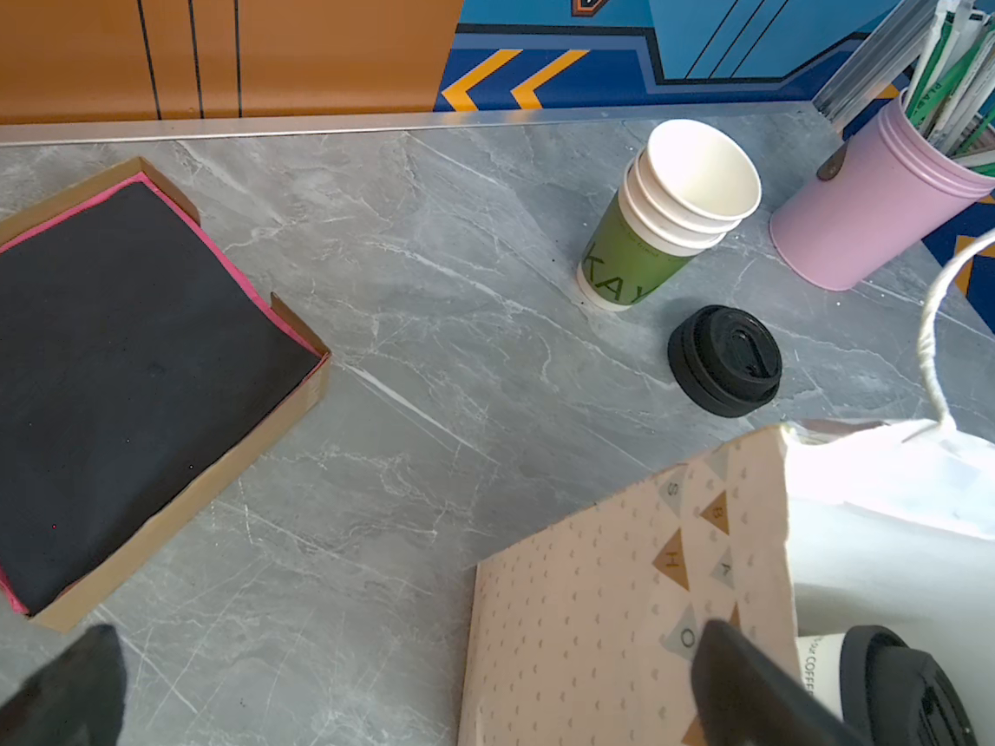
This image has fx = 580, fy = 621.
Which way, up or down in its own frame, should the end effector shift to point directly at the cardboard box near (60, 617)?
down

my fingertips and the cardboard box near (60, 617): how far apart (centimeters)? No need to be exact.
29 cm

